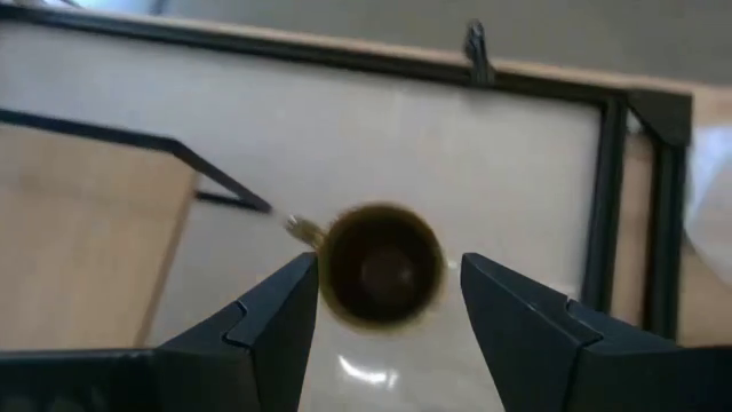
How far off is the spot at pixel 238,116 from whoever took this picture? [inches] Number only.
19.0
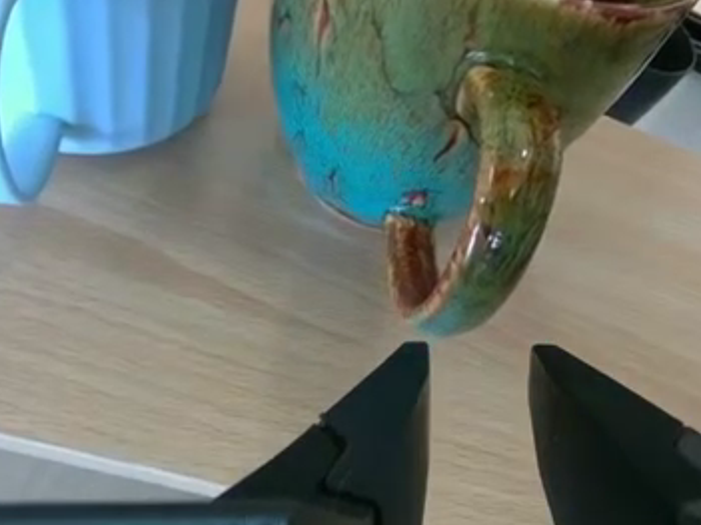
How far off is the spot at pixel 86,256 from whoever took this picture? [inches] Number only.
7.3
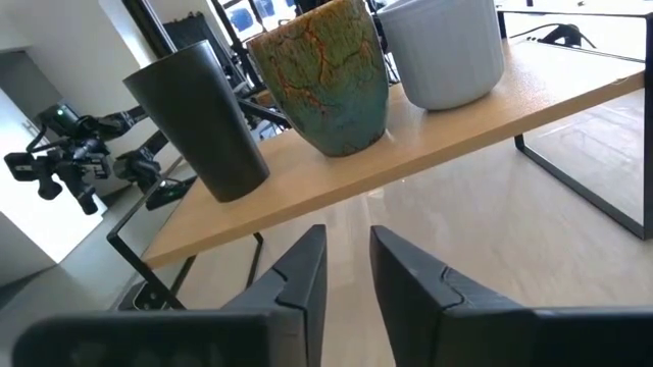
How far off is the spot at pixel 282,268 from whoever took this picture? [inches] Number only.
2.9
